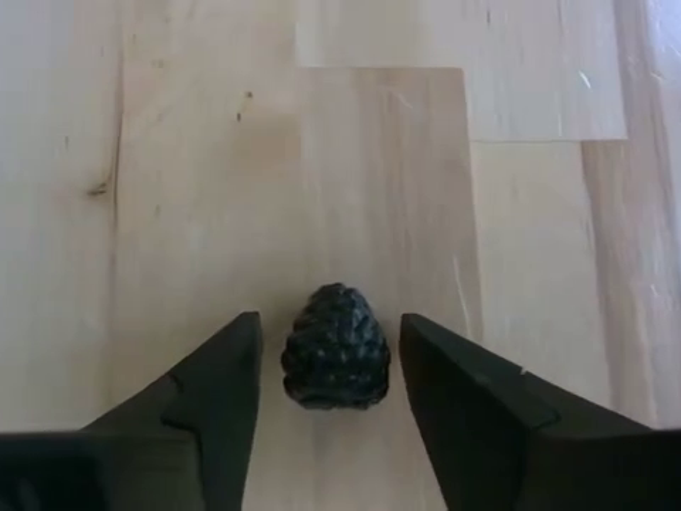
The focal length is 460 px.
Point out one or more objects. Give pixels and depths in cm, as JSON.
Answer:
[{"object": "dark brown bumpy berry", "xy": [335, 349], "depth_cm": 9.6}]

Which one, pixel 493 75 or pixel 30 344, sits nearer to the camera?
pixel 30 344

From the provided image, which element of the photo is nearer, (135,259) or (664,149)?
(135,259)

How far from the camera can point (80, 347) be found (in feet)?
0.339

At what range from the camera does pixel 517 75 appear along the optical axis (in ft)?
0.412

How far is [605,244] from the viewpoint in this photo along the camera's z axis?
12.5cm

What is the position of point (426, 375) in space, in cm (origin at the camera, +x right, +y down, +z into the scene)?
(1.7, 2.5, 9.8)

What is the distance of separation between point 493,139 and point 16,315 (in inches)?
4.93

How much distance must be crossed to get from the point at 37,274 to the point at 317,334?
0.223 feet

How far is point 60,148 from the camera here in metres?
0.106

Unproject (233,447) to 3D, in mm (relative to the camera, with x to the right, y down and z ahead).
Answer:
(-18, 32, 75)

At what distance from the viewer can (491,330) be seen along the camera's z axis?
119 mm

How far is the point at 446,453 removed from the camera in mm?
89

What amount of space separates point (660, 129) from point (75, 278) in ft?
0.509

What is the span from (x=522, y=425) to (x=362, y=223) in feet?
0.205

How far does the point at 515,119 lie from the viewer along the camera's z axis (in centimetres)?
12.4

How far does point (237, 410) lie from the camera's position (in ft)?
0.247
